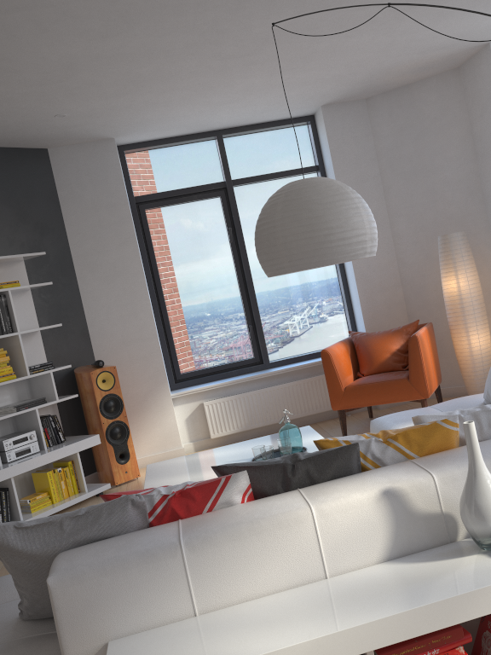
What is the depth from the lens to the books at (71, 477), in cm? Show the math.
Edge pixels: (57, 461), (79, 492)
True size parallel to the image plane ≈ 31.6 cm
Size in pixels = √((79 - 57)² + (492 - 461)²) = 38 px
Focal length ≈ 760 px
Depth = focal length × true size / size in pixels = 760 × 31.6 / 38 = 632.0 cm
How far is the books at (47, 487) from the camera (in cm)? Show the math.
Edge pixels: (44, 471), (51, 503)
True size parallel to the image plane ≈ 26.6 cm
Size in pixels = √((51 - 44)² + (503 - 471)²) = 33 px
Depth = focal length × true size / size in pixels = 760 × 26.6 / 33 = 612.6 cm
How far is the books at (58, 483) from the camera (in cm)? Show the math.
Edge pixels: (56, 469), (60, 500)
True size parallel to the image plane ≈ 25.7 cm
Size in pixels = √((60 - 56)² + (500 - 469)²) = 31 px
Depth = focal length × true size / size in pixels = 760 × 25.7 / 31 = 630.1 cm
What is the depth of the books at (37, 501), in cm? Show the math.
Edge pixels: (19, 502), (50, 499)
True size parallel to the image plane ≈ 24.2 cm
Size in pixels = √((50 - 19)² + (502 - 499)²) = 31 px
Depth = focal length × true size / size in pixels = 760 × 24.2 / 31 = 593.3 cm
